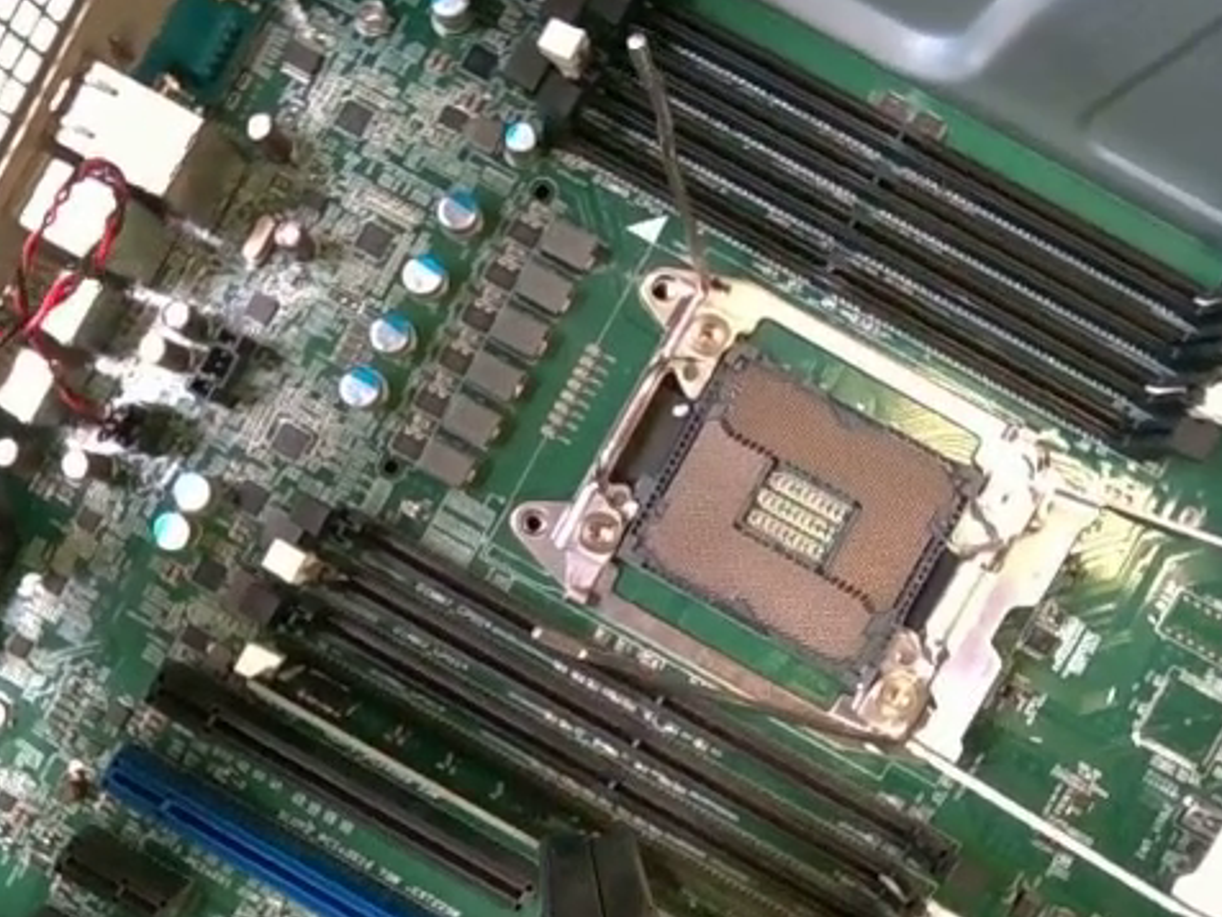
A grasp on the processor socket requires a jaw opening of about 3.4 inches.
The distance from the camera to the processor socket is 8.4 inches.
